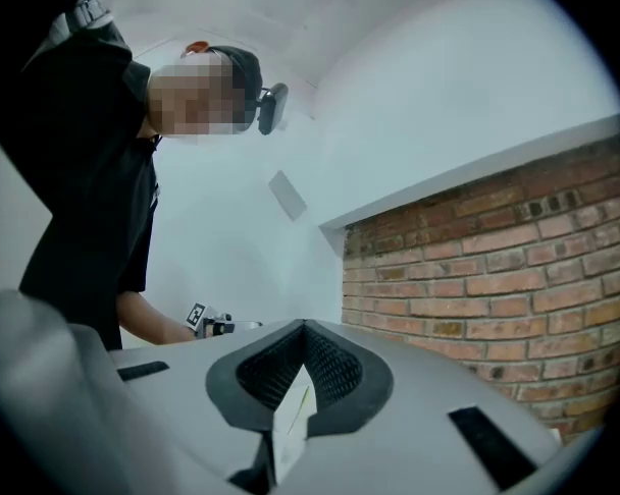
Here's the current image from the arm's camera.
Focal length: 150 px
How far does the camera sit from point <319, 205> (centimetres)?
71.8 cm
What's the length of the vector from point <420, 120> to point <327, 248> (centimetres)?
62.1 cm
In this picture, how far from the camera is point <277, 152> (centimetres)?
81.5 cm
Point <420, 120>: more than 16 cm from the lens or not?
yes
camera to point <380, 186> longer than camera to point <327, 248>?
no
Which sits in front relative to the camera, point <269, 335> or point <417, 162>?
point <269, 335>
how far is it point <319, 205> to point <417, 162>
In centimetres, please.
44.7 cm
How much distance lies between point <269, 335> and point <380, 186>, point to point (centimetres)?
52.5 cm
